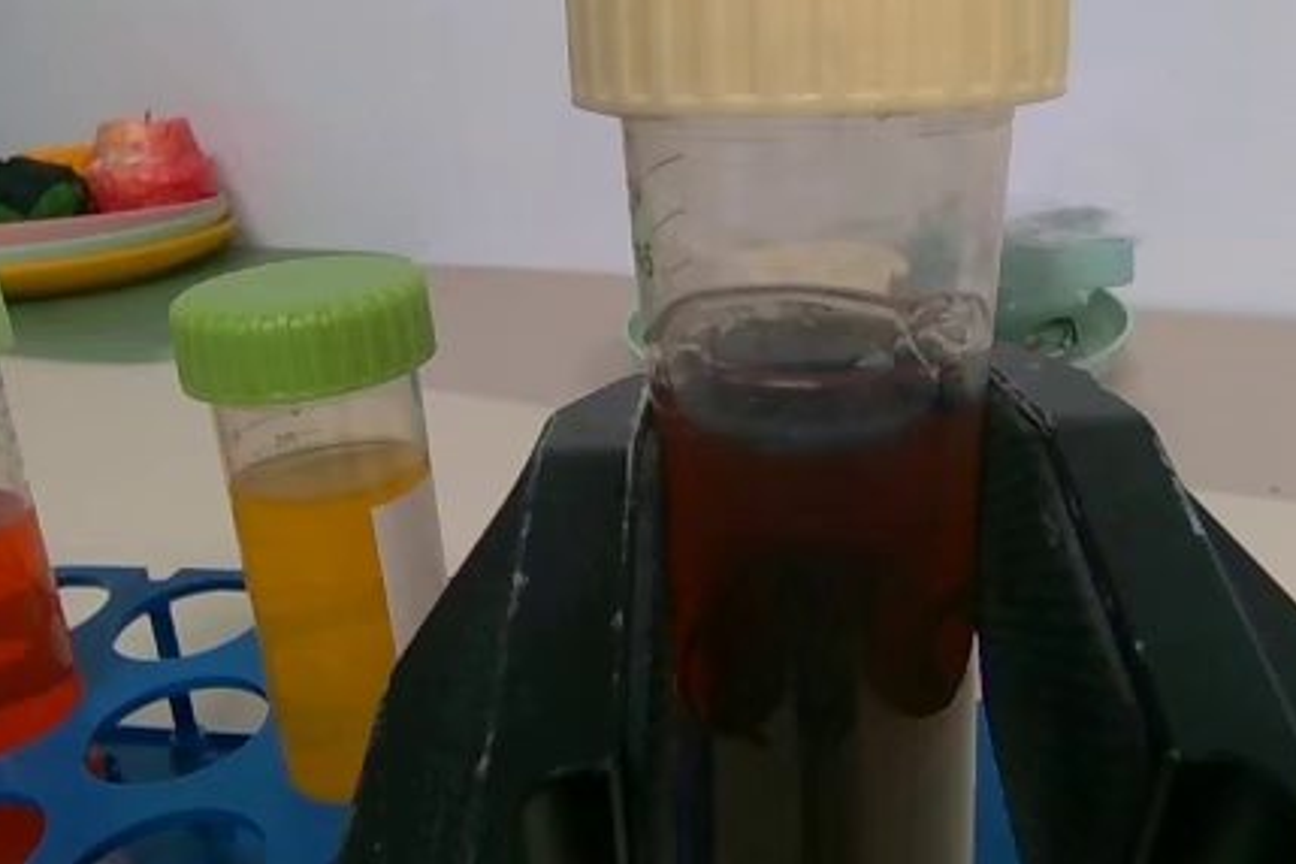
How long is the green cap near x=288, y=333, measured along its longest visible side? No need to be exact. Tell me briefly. Best guess, 3cm.
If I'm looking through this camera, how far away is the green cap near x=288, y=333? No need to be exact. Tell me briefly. Roughly 15cm from the viewpoint.
